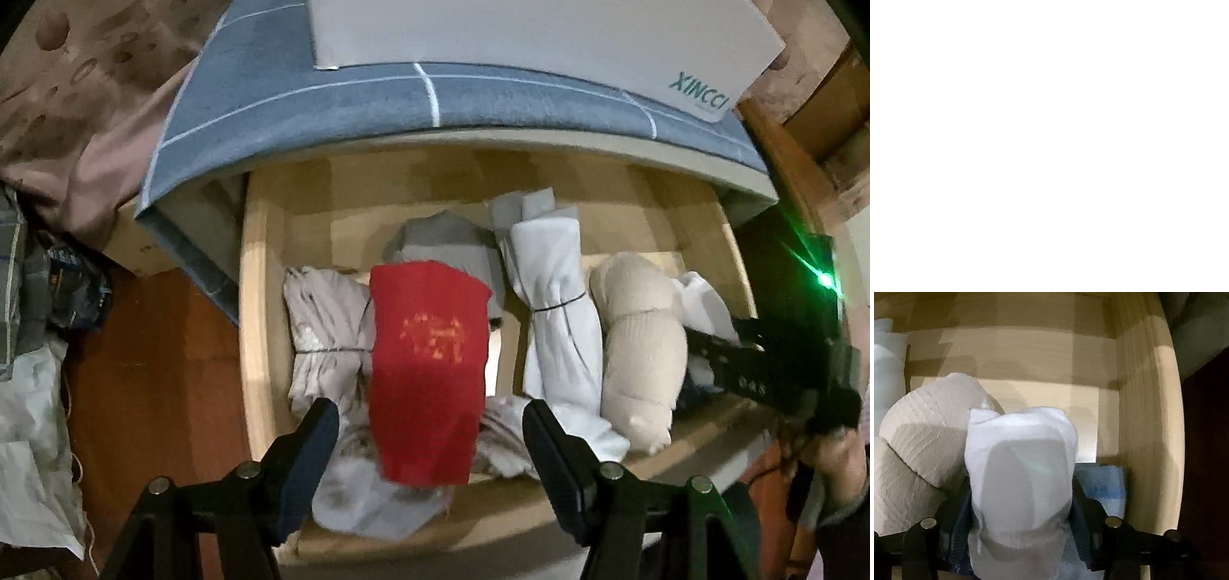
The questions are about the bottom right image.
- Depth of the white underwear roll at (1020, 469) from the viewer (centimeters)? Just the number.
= 9.9
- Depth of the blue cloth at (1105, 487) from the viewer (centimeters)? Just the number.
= 12.9
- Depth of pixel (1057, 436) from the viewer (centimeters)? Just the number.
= 10.5
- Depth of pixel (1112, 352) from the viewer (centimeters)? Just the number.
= 18.4
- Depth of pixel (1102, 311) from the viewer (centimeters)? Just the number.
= 19.1
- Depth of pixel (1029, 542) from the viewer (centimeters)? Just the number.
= 9.4
